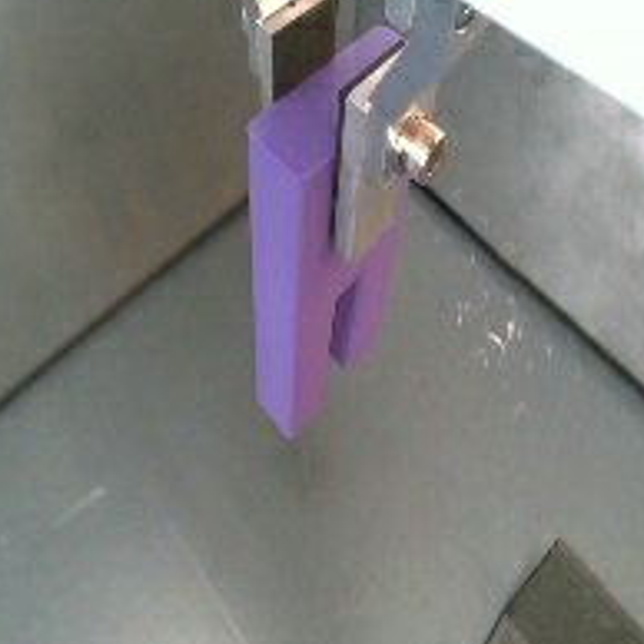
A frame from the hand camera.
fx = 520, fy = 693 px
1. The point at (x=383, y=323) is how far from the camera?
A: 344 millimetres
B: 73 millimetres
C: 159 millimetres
A
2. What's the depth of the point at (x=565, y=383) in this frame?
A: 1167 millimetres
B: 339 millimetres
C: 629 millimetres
B
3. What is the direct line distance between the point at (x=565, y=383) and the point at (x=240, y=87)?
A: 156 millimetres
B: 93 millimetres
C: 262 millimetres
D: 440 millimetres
C
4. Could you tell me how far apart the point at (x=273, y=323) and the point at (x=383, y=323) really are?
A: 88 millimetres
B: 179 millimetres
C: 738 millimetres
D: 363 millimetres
B
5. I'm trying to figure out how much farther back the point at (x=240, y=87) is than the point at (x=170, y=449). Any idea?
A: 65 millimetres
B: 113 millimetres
A
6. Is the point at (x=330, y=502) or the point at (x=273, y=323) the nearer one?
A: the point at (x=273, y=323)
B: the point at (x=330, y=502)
A
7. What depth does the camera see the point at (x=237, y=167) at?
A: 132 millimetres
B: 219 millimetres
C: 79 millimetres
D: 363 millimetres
D
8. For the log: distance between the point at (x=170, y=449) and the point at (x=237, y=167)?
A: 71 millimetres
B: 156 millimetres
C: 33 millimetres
B
